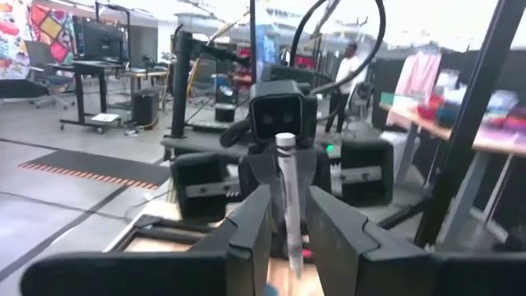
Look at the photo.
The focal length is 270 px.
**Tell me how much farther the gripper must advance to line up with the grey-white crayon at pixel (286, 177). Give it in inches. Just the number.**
1.1

